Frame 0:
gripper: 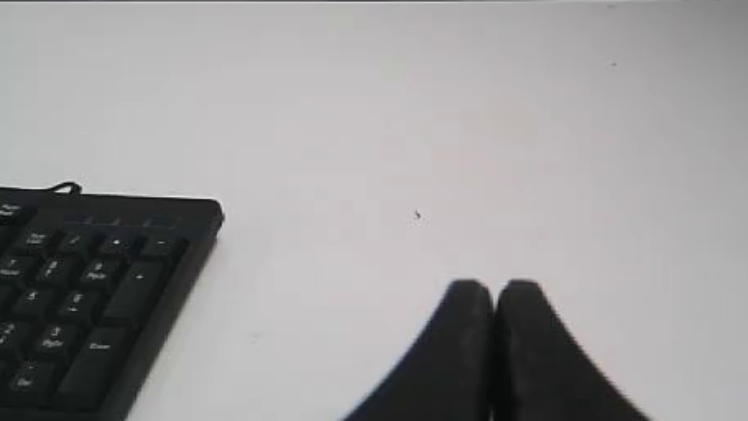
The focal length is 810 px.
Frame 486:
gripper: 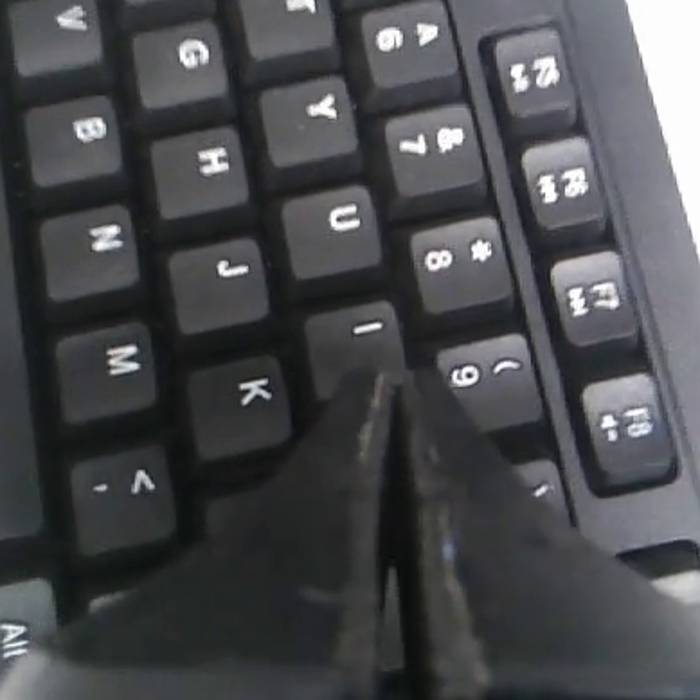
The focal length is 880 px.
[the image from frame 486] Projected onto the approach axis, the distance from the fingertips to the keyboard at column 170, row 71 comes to 46 mm.
